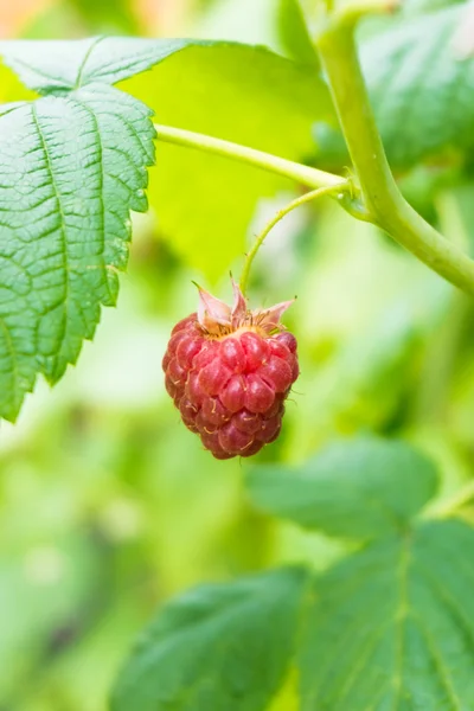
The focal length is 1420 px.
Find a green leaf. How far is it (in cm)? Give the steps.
Location: (230, 115)
Edges: (187, 260), (254, 49)
Size in the image = sqrt((254 - 187)**2 + (260 - 49)**2) = 221 px
Physical size ~ 3.9 cm
Distance from the camera = focal length * physical size / size in the image = 1420 * 3.9 / 221 = 25.1 cm
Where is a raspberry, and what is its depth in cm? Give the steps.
Location: (231, 375)
Edges: (234, 282), (234, 455)
Size in the image = 455 - 282 = 173 px
Physical size ~ 2.4 cm
Distance from the camera = focal length * physical size / size in the image = 1420 * 2.4 / 173 = 19.7 cm
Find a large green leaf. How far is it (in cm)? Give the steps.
Location: (350, 487)
Edges: (250, 494), (435, 482)
Size in the image = sqrt((435 - 250)**2 + (494 - 482)**2) = 185 px
Physical size ~ 3.3 cm
Distance from the camera = focal length * physical size / size in the image = 1420 * 3.3 / 185 = 25.3 cm
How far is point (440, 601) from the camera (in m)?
0.22
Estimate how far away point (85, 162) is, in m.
0.18
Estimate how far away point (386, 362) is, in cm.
32.7
